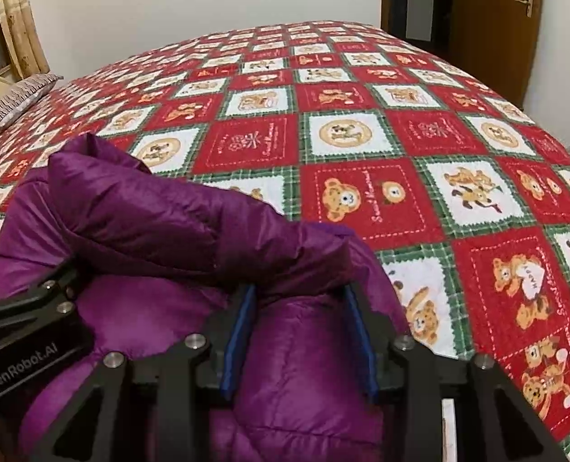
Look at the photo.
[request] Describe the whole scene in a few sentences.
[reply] A black gripper with blue finger pads is at a shiny purple padded garment or cloth in the foreground. Behind it is a bed covered with a red, white and green patchwork-style bedspread with teddy bears on it. Pale walls, part of a curtain and a brown door are visible in the background.
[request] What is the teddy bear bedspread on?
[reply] The bedspread is on a bed.
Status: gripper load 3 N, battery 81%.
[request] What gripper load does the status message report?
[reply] The reported gripper load is 3 N.
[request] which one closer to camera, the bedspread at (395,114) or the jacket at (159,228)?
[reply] jacket
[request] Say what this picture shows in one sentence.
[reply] A robotic gripper is at a purple quilted item in front of a bed with a colourful teddy bear bedspread.
